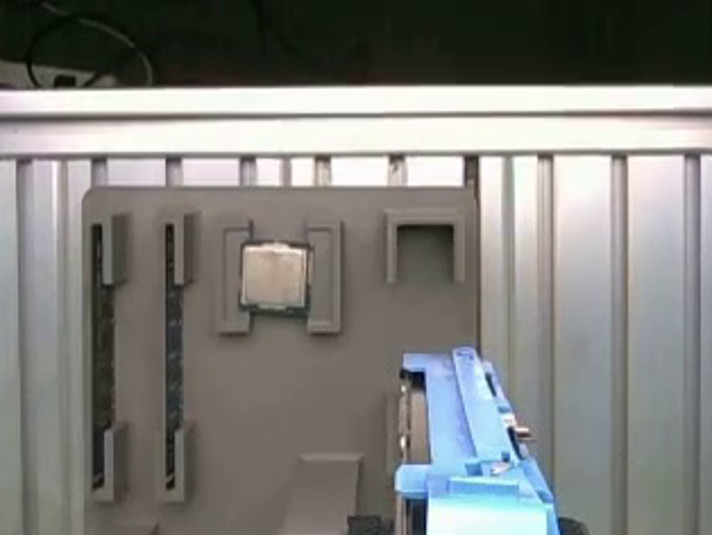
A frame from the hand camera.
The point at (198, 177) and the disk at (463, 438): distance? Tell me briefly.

Roughly 33.8 cm.

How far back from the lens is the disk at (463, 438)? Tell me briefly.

Roughly 16.8 cm from the viewpoint.

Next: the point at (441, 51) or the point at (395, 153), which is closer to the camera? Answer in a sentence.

That would be the point at (395, 153).

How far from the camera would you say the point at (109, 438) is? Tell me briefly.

About 46.9 cm.

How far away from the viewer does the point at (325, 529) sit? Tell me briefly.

About 35.7 cm from the camera.

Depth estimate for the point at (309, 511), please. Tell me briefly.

Roughly 38.7 cm from the viewpoint.

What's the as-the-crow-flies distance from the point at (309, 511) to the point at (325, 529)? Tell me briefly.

Roughly 3.1 cm.

